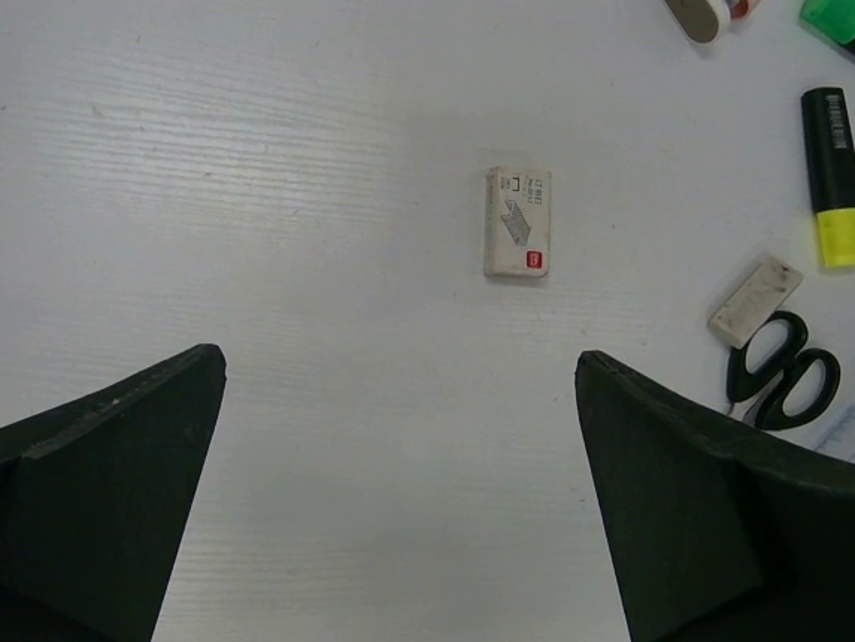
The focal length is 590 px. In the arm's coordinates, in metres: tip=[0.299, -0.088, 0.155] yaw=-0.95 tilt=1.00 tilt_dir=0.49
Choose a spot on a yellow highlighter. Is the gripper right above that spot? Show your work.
Yellow highlighter: pixel (830, 145)
Going straight down, the gripper lands at: (347, 356)
Offset right in the picture ≈ 0.271 m
Offset up in the picture ≈ 0.121 m
Picture right, in the arm's axes = (cos(yaw), sin(yaw)) = (cos(-0.95), sin(-0.95)) = (0.582, -0.813)
Picture up, in the arm's axes = (-sin(yaw), cos(yaw)) = (0.813, 0.582)
Move = offset right × picture right + offset up × picture up = 0.271 × (0.582, -0.813) + 0.121 × (0.813, 0.582) = (0.256, -0.150) m
Goal = tip + move = (0.299, -0.088) + (0.256, -0.150) = (0.555, -0.238) m
Length of the move = √(0.256² + (-0.150)²) = 0.297 m
Lined up (within 0.02 m)? 0.297 ≥ 0.02, so no
